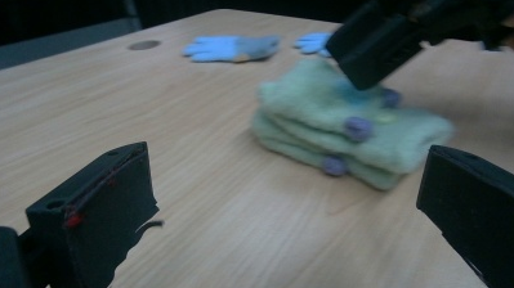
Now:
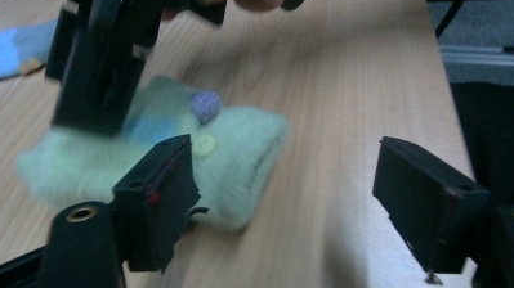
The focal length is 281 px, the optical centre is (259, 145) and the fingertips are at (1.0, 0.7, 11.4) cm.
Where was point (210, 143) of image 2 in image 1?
[390, 117]
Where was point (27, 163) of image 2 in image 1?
[266, 87]
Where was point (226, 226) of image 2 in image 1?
[374, 184]
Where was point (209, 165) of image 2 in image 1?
[388, 128]
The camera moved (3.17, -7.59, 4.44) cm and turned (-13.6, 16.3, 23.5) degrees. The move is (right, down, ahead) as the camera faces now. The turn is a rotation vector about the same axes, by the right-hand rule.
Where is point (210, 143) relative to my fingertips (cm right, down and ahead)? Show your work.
Same point in image 1: (390, 117)
Lens distortion: small
Corrected for the turn = (390, 117) rotated by (13.6, -16.3, -23.5) degrees = (275, 18)
Parallax in y = 18 - 143 = -125 px
Pixels from centre = 18 - 145 = -127 px
Depth = (focal length · move down - pixels from centre · move ahead) / parallax = (281 · (-7.59) - (-127) · 4.44) / (-125) = (-2132.79 - (-563.88)) / (-125) = -1568.91 / (-125) = 12.6 cm
Right of the camera = (x - centre x) · depth / focal length = (210 - 259) · 12.6 / 281 = -2.2 cm
Down from the camera = (y - centre y) · depth / focal length = (143 - 145) · 12.6 / 281 = -0.1 cm
From the fingertips = (right, down, depth) - fingertips = (-2.2, -0.1, 12.6) - (1.0, 0.7, 11.4) = (-3.2, -0.8, 1.2) cm
Between the fingers? maybe
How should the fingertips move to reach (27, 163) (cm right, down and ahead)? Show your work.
Same point in image 1: (266, 87)
Lens distortion: small
Corrected for the turn = (266, 87) rotated by (13.6, -16.3, -23.5) degrees = (141, 29)
Parallax in y = 29 - 163 = -134 px
Pixels from centre = 29 - 145 = -116 px
Depth = (focal length · move down - pixels from centre · move ahead) / parallax = (281 · (-7.59) - (-116) · 4.44) / (-134) = (-2132.79 - (-515.04)) / (-134) = -1617.75 / (-134) = 12.1 cm
Right of the camera = (x - centre x) · depth / focal length = (27 - 259) · 12.1 / 281 = -10.0 cm
Down from the camera = (y - centre y) · depth / focal length = (163 - 145) · 12.1 / 281 = 0.8 cm
From the fingertips = (right, down, depth) - fingertips = (-10.0, 0.8, 12.1) - (1.0, 0.7, 11.4) = (-11.0, 0.1, 0.7) cm
Between the fingers? no
